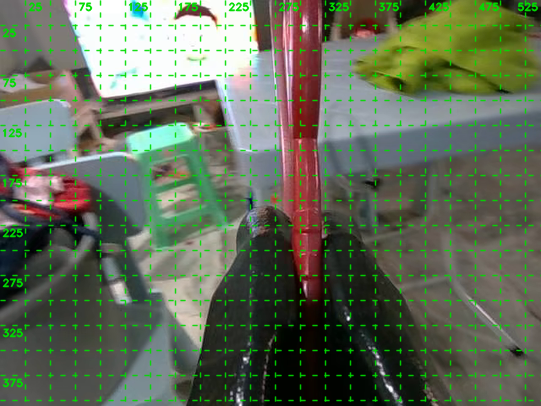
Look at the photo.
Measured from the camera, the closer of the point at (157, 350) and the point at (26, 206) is the point at (26, 206).
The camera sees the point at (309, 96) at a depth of 0.083 meters.
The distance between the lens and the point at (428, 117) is 0.371 meters.
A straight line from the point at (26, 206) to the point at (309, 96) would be 0.606 meters long.
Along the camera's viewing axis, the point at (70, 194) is 0.606 meters out.
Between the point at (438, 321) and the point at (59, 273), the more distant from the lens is the point at (438, 321).
